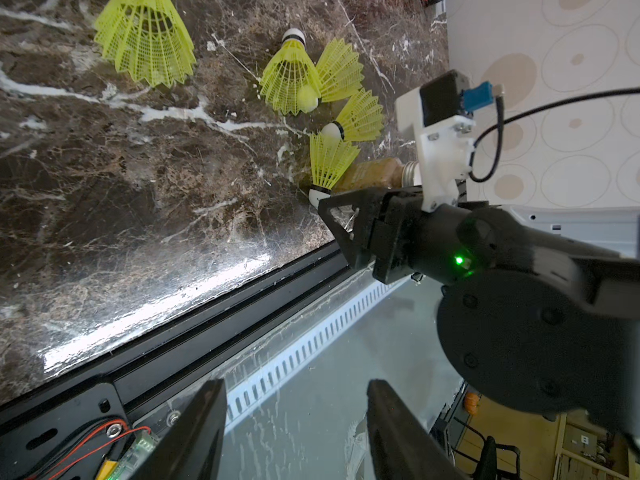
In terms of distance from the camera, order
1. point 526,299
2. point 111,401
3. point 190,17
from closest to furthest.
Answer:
point 526,299 → point 111,401 → point 190,17

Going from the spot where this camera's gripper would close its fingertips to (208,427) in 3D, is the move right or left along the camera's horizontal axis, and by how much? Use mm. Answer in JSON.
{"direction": "left", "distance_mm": 23}

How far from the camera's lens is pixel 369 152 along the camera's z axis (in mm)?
437

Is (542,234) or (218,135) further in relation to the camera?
(218,135)

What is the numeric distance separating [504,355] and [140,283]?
0.800 ft

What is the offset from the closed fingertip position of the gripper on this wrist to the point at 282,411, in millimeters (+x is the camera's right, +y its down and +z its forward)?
(-37, 145, 228)

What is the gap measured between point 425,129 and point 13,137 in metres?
0.281

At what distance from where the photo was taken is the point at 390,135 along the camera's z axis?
481 millimetres

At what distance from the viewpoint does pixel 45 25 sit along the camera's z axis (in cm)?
16.1

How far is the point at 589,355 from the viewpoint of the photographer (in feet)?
0.345

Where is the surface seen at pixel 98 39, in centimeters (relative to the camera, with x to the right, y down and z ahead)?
(-15.1, -12.8, 16.8)

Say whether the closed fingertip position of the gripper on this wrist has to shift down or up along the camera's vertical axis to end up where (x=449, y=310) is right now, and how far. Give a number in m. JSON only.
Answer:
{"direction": "up", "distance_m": 0.018}

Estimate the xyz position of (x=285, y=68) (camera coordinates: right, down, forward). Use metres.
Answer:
(-0.037, -0.163, 0.271)

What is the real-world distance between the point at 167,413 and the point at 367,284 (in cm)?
31.1

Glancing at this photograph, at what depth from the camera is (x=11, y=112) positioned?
0.498 feet

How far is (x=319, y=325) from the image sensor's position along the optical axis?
1.191 ft

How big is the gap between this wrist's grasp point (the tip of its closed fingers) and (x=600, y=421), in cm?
11.1

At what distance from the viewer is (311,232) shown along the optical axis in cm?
35.2

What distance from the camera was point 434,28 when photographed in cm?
58.7

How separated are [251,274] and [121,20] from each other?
220mm

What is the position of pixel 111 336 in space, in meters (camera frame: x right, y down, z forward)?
(-0.164, 0.071, 0.196)

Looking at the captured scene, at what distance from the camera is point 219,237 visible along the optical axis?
0.259 metres

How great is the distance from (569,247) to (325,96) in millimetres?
264

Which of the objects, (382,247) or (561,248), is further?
(382,247)

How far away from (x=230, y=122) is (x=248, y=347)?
0.220 meters

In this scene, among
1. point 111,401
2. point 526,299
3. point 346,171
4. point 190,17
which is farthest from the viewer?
point 346,171

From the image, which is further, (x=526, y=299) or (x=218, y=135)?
(x=218, y=135)
